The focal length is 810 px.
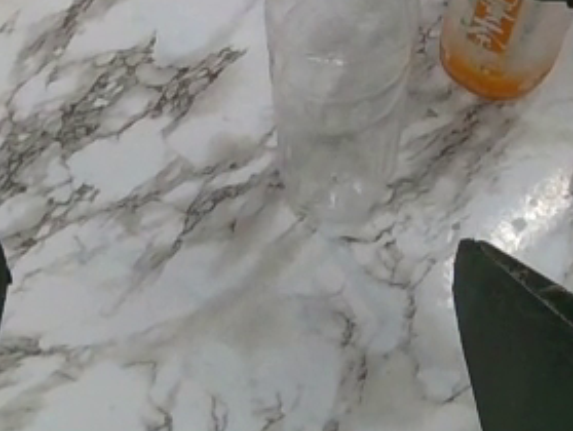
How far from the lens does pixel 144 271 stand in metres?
0.431

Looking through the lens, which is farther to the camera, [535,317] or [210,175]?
[210,175]

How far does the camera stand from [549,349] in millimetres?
105

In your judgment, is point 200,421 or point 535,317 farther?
point 200,421

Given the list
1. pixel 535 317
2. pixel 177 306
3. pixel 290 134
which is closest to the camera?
pixel 535 317

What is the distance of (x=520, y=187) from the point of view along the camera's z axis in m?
0.447

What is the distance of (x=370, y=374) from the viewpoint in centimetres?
41.0

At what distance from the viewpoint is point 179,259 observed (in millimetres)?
433

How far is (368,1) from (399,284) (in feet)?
0.576

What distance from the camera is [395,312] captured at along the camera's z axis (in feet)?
1.381

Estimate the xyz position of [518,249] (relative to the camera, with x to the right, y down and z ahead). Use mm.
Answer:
(123, 17, 434)

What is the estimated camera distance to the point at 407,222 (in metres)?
0.440

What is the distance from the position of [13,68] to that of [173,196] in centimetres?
13.5

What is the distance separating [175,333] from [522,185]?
20.5cm

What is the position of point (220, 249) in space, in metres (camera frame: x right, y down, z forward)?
(-0.036, 0.018, 0.435)

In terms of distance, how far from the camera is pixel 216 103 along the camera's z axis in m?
0.469

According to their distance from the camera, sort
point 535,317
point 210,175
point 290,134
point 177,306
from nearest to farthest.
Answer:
point 535,317 < point 290,134 < point 177,306 < point 210,175

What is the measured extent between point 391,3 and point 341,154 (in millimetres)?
100

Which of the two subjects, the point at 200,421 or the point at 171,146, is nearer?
the point at 200,421

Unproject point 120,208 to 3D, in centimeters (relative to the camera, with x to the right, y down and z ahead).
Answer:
(-9.2, -0.4, 44.5)

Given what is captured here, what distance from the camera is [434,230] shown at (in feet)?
1.437

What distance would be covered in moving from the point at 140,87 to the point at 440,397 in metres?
0.242

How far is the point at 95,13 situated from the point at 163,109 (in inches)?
3.36
